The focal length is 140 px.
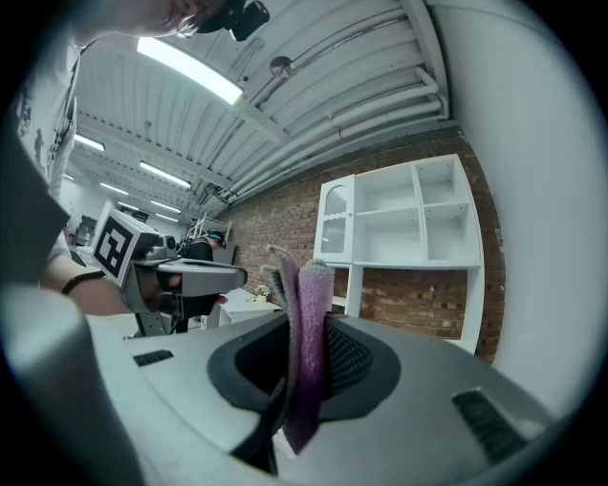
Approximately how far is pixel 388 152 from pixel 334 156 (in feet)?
2.16

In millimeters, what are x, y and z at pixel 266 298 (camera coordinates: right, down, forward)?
(-452, 665, 1639)

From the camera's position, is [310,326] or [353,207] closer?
[310,326]

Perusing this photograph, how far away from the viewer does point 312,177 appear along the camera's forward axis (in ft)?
5.79

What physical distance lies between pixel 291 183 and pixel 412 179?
162.9 cm

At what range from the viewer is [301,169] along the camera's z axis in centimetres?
191.4

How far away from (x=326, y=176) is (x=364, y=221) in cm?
90.1

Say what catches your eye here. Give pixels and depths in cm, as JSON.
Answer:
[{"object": "cloth", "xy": [307, 342], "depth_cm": 8.7}]

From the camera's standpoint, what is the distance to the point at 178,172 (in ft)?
8.43

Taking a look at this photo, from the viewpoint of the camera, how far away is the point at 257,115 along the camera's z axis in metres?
1.33

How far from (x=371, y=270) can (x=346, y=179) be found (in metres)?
0.73

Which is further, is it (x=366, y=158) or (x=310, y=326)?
(x=366, y=158)

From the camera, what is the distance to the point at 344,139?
134.0 cm

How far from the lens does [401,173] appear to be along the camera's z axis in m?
0.81

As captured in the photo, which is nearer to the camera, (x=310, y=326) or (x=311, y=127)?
(x=310, y=326)

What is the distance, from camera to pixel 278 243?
73.40 inches

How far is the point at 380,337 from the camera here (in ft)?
0.20

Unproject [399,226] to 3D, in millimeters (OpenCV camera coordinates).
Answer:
(685, -115, 922)
